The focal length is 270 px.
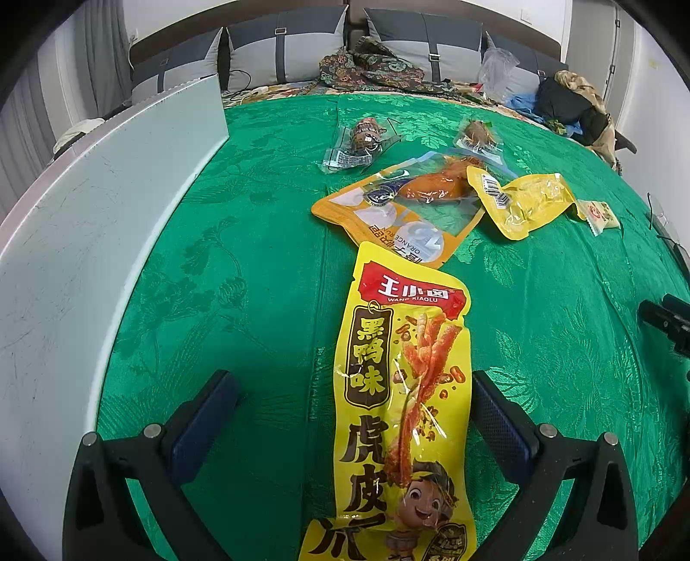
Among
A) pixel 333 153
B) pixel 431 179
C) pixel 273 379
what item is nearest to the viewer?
pixel 273 379

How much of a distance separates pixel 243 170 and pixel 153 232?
0.108 meters

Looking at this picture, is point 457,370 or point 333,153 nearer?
point 457,370

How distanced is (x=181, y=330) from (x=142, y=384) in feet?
0.132

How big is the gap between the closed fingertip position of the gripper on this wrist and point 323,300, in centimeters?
3.6

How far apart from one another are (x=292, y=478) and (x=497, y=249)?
7.09 inches

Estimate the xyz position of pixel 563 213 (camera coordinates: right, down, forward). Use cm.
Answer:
(21.9, -8.5, 19.5)

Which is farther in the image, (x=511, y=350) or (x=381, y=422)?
(x=511, y=350)

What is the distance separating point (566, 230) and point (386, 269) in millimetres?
197

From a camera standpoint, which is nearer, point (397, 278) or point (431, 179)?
point (397, 278)

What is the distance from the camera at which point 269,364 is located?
118 mm

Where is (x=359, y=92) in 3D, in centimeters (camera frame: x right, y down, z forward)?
(3.4, -68.1, 69.2)

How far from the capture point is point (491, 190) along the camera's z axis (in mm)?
169

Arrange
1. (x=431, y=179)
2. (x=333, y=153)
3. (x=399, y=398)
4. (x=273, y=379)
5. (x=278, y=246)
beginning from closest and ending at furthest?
(x=399, y=398)
(x=273, y=379)
(x=278, y=246)
(x=431, y=179)
(x=333, y=153)

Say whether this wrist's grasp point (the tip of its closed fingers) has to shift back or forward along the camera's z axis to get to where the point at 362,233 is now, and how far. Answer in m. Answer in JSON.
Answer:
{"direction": "forward", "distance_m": 0.027}

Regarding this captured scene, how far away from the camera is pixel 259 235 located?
0.168 meters

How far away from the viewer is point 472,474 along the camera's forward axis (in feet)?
0.282

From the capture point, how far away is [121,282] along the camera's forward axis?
0.130 meters

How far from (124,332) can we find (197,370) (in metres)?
0.070

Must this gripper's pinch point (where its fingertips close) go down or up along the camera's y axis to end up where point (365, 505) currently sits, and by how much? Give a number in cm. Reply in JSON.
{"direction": "down", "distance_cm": 3.4}

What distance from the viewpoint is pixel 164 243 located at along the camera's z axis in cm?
16.9

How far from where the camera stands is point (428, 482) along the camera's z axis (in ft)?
0.229

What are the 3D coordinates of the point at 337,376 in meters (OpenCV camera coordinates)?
(-0.004, 0.031, 0.101)

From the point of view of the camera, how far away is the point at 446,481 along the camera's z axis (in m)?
0.072

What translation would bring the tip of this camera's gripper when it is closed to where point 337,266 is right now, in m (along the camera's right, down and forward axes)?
(-0.006, -0.053, 0.021)

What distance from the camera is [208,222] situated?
0.179 m

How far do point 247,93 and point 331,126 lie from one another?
0.852m
